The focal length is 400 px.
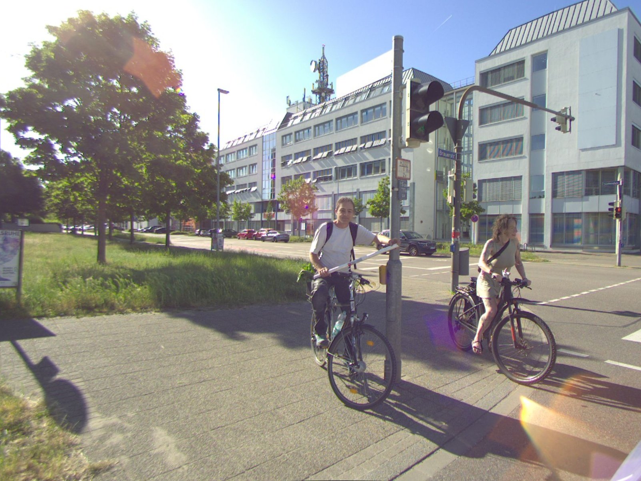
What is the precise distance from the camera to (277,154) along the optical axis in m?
71.1

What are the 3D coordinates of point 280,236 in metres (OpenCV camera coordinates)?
(-4.82, -0.50, 49.21)

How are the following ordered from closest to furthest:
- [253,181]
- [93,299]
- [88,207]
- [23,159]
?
[93,299]
[23,159]
[88,207]
[253,181]

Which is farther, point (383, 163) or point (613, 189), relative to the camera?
point (383, 163)

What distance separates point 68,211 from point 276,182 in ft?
103

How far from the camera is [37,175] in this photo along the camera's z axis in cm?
1445

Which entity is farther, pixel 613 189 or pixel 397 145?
pixel 613 189

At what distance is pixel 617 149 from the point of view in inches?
1195

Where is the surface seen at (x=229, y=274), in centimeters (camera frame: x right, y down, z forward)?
(-219, 80, 973)

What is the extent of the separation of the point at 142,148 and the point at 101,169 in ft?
8.15

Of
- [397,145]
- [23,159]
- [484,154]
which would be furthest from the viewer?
[484,154]

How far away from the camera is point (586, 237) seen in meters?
32.5

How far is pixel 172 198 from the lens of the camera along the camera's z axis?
78.7 feet

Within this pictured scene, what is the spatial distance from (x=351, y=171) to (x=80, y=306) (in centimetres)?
5567

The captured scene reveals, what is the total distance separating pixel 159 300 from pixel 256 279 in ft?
8.28

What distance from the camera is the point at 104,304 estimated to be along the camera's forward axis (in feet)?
22.3

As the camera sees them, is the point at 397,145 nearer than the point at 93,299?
Yes

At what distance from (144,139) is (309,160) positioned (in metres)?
47.0

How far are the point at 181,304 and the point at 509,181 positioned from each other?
1593 inches

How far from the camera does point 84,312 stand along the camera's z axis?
6.38 m

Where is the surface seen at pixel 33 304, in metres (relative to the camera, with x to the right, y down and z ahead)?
(-4.50, 0.97, 6.49)

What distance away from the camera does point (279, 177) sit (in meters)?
70.4

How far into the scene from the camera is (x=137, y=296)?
7.20 m
